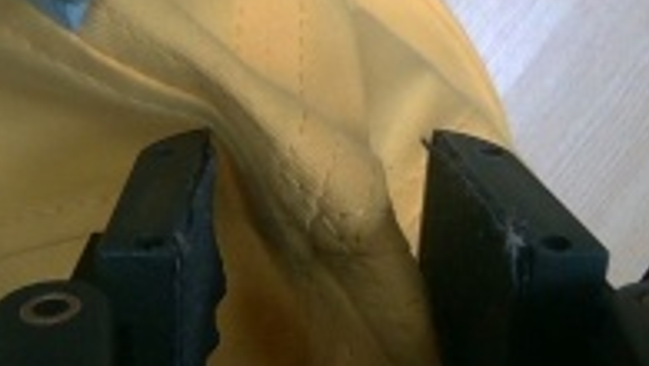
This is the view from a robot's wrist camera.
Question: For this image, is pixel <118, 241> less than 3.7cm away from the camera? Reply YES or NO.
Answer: NO

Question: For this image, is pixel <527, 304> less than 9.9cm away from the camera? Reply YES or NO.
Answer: YES

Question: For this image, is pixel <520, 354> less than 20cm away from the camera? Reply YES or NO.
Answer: YES

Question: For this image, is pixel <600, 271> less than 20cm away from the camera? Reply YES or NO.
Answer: YES

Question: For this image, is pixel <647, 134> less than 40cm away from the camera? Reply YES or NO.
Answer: YES

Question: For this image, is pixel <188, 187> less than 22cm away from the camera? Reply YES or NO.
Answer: YES

